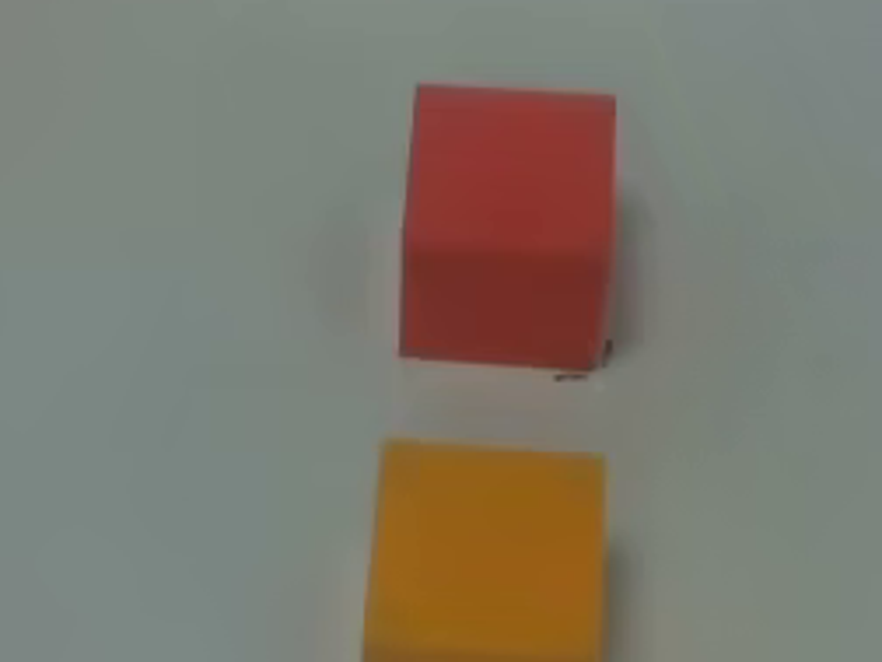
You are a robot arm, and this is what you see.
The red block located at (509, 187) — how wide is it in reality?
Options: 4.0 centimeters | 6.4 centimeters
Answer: 4.0 centimeters
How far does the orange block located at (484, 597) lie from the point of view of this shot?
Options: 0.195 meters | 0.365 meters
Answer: 0.365 meters
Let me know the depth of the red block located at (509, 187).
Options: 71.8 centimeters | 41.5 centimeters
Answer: 41.5 centimeters
